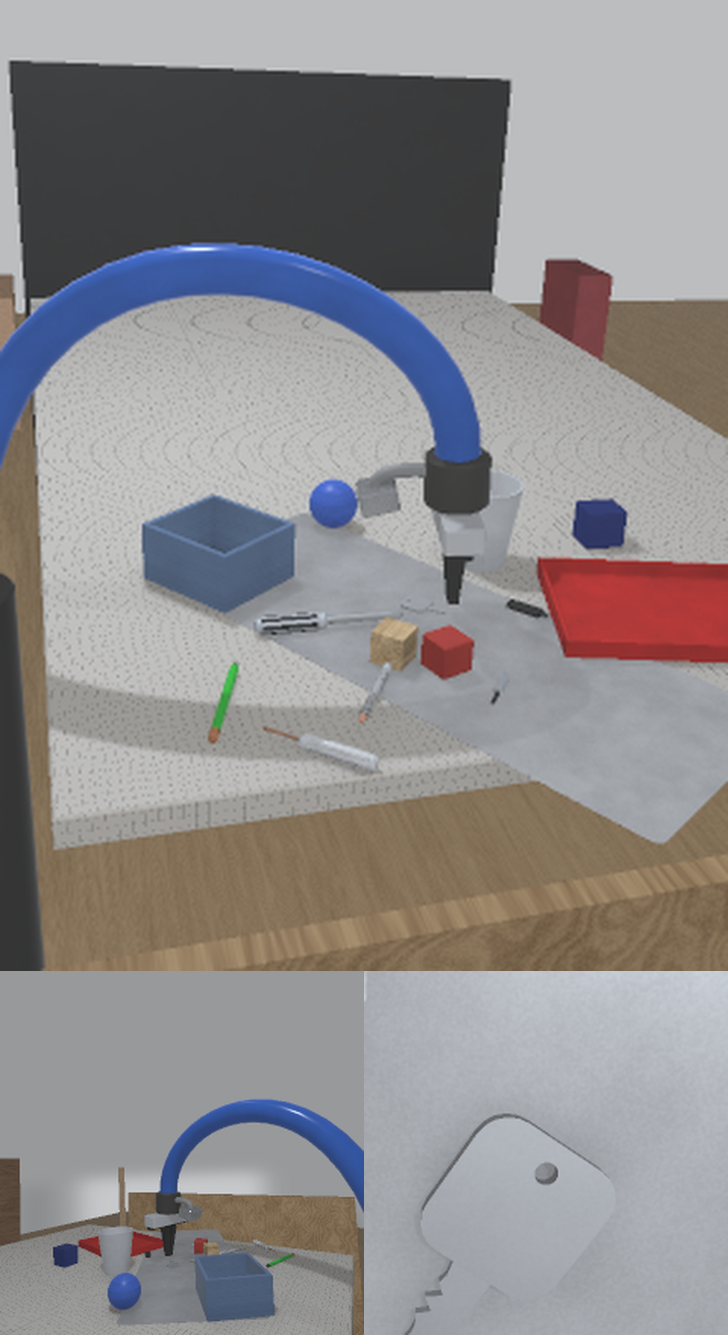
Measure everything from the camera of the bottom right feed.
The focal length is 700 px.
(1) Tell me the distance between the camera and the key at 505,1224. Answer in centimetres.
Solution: roughly 12.0 cm
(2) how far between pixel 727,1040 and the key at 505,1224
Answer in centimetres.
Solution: roughly 4.7 cm
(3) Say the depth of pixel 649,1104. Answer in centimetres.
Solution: roughly 12.2 cm
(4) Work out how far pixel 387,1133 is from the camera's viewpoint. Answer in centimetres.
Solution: roughly 11.5 cm
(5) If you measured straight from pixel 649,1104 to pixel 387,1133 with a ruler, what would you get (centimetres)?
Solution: roughly 4.4 cm
